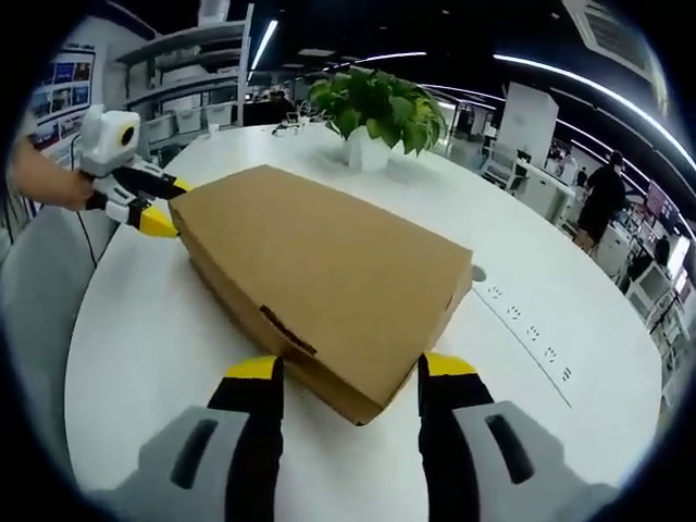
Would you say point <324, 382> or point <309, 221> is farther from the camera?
point <309, 221>
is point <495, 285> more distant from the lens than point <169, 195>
yes
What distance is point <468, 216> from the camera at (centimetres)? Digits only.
45.7
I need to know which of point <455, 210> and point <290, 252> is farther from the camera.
point <455, 210>
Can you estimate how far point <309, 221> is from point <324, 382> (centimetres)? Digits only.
12.3
